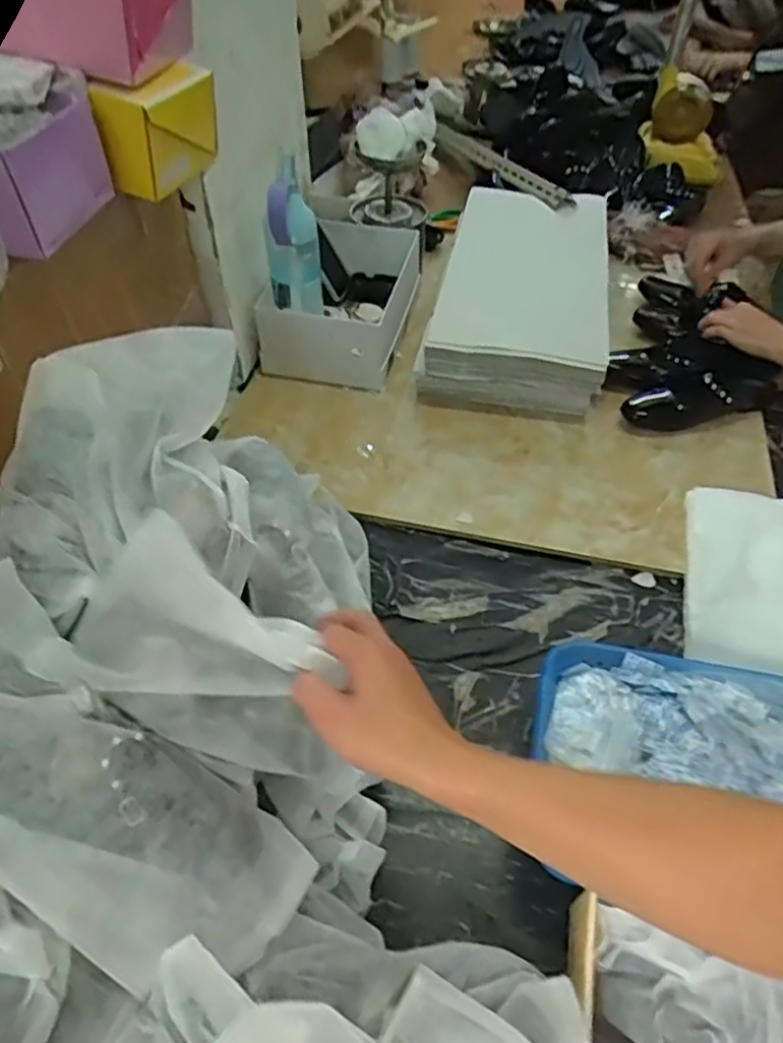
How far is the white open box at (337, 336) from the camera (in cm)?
118.1
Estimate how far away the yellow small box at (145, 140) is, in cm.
73.0
